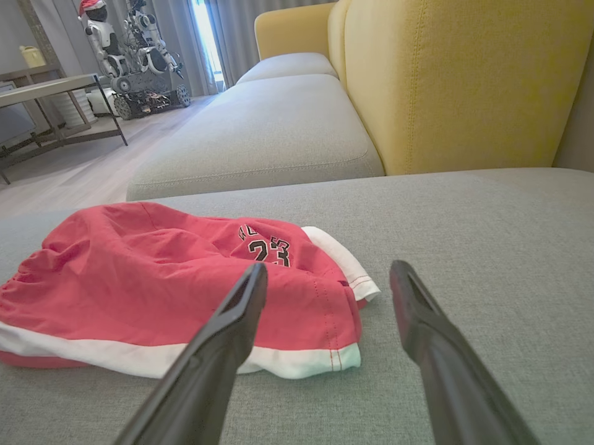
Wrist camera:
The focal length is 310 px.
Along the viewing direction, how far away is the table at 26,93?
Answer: ~1.808 meters
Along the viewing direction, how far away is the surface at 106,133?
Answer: ~2.259 meters
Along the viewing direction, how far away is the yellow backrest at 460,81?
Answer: ~0.476 meters
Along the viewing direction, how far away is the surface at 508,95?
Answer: ~0.477 meters
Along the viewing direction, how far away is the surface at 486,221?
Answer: ~0.298 meters
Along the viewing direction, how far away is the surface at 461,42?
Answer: ~0.449 meters
